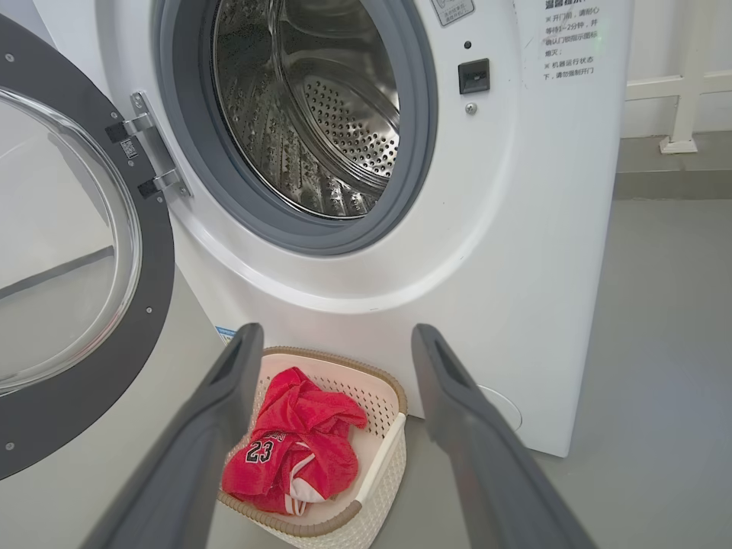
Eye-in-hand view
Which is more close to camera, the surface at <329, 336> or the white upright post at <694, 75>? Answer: surface at <329, 336>
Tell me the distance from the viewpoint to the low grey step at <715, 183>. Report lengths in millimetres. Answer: 838
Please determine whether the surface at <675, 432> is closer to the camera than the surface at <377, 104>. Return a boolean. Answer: true
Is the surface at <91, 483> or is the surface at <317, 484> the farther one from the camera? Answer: surface at <91, 483>
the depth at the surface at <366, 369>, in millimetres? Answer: 505
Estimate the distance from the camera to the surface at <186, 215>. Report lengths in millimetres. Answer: 511
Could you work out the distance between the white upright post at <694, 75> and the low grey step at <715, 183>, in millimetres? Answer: 229
